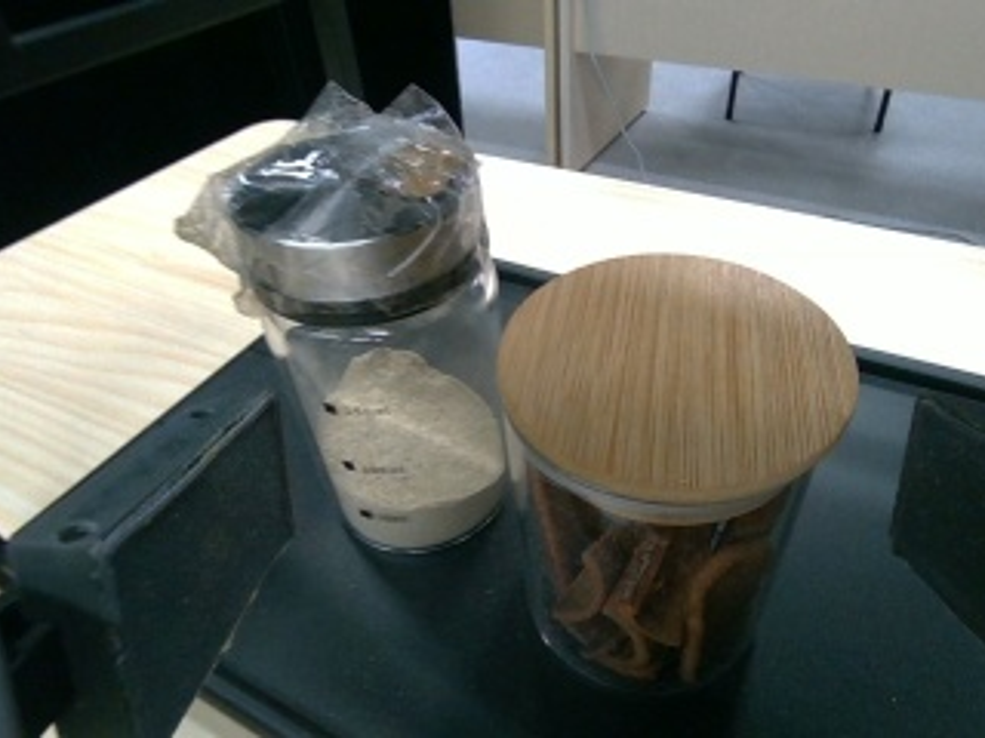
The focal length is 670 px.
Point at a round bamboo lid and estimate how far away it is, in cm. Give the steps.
Pixel: (678, 370)
Edge pixels: (498, 370), (855, 393)
Apparent size = √((855 - 498)² + (393 - 370)²) = 358 px
Physical size ≈ 6.5 cm
Depth = focal length × physical size / apparent size = 670 × 6.5 / 358 = 12.2 cm
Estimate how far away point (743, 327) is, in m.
0.13
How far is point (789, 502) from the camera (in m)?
0.13
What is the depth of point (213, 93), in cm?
106.4
